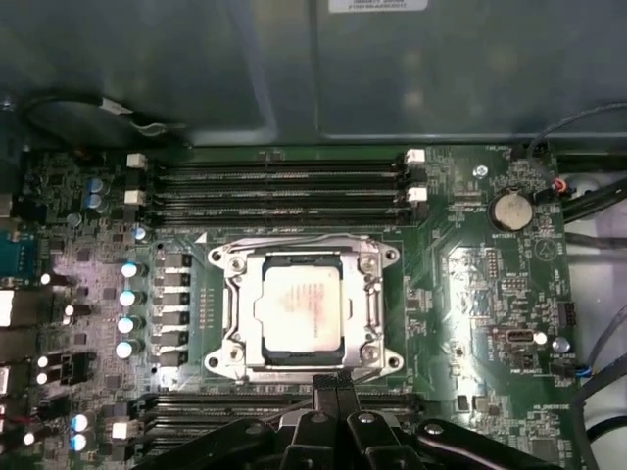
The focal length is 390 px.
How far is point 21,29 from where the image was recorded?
0.130 m

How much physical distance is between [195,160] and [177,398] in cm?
12.8

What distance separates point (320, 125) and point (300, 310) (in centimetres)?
9.6

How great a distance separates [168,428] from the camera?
19.6 cm

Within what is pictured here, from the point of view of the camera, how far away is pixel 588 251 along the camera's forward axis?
0.224 meters

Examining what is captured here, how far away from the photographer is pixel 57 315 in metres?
0.209

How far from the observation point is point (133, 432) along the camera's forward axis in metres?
0.185

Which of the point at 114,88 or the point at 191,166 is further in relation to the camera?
the point at 191,166

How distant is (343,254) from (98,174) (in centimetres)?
14.7

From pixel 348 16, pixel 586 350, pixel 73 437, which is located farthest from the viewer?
pixel 586 350

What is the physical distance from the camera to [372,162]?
0.701 ft

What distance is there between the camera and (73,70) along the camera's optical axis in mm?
154

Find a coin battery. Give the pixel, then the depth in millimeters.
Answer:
[509, 208], 207 millimeters

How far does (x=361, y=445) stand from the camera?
3.82 inches

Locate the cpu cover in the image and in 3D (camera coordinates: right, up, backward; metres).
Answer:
(237, 295), at (-0.039, -0.029, -0.204)

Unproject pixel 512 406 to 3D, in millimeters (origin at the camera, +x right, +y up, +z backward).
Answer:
(103, -86, -198)

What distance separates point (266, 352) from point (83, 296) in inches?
4.13

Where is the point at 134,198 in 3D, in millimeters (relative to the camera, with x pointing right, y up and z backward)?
(-91, 21, -199)

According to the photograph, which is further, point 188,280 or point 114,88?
point 188,280
